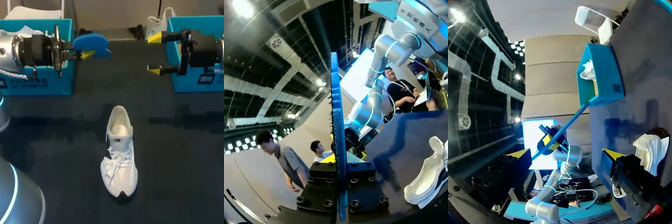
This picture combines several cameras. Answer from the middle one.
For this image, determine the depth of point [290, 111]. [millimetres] It's about 6159 millimetres away.
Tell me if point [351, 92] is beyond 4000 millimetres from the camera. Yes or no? no
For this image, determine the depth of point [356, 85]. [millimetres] Somewhere near 2020 millimetres.
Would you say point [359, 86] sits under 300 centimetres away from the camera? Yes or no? yes
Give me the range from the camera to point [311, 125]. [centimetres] Depth: 277.6 centimetres.
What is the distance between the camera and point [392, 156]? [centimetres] It's roughly 49.2 centimetres from the lens.
